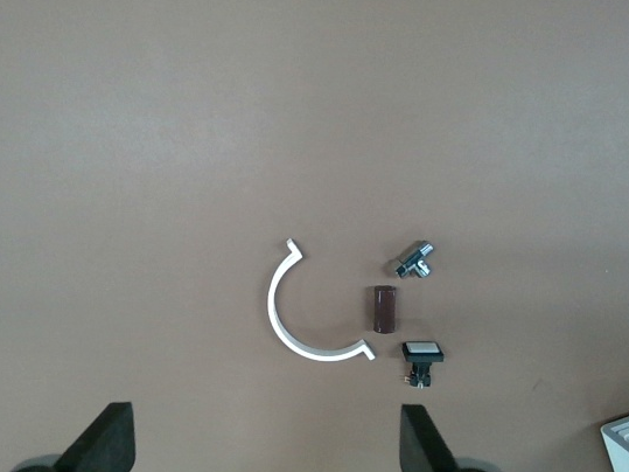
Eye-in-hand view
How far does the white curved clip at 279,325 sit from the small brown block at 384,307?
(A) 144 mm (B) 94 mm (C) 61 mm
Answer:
A
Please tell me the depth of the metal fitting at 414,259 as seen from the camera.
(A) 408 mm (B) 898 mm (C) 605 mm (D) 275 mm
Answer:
C
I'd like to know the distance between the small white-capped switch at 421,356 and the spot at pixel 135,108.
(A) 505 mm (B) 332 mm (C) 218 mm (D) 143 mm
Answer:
A
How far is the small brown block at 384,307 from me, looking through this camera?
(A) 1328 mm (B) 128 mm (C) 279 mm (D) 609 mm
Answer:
D
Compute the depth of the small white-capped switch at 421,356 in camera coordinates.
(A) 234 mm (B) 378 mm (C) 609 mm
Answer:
C
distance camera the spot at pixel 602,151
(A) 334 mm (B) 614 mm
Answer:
B
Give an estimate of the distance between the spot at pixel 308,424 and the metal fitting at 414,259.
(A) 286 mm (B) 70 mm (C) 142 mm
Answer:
A
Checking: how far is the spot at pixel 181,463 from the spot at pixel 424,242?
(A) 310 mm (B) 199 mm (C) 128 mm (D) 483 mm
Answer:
D
